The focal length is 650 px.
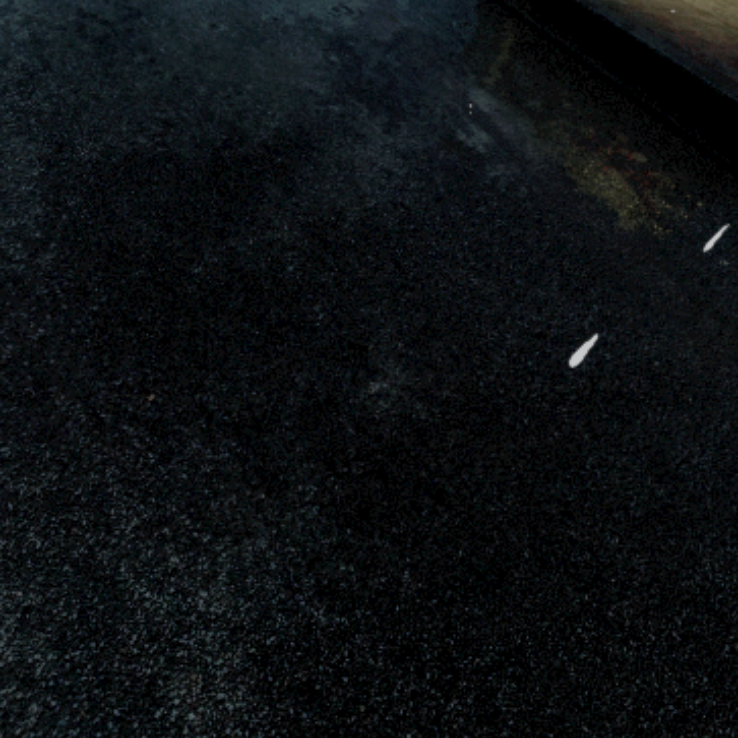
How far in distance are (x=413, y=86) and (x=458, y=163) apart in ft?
3.16

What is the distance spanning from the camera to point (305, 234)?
298 cm

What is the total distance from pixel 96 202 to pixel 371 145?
1.55 metres

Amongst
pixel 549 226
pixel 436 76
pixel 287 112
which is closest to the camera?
pixel 549 226

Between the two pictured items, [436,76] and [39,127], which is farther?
[436,76]

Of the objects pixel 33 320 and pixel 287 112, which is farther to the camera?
pixel 287 112

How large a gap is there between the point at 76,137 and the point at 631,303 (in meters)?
2.86

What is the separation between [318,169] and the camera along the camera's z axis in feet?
11.0

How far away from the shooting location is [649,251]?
344 cm

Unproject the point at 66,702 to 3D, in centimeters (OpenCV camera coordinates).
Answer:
(-71, 77, 169)

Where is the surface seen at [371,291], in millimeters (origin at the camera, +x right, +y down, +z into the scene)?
(11, -353, 2812)

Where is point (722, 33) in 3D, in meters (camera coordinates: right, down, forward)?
(3.30, -3.13, 5.62)

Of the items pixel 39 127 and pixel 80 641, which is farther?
pixel 39 127

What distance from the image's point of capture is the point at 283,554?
2012mm

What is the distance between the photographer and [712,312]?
3.19 m

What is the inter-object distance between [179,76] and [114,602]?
3.07 meters

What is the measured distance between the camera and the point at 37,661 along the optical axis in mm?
1726

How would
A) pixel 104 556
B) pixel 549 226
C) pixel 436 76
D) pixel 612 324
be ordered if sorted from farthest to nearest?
1. pixel 436 76
2. pixel 549 226
3. pixel 612 324
4. pixel 104 556

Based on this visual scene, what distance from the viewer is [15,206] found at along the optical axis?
2.73m

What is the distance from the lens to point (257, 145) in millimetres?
3390

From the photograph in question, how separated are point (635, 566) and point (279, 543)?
1143 millimetres

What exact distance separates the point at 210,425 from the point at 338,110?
2.40m

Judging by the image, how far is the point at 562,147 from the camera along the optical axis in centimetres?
405
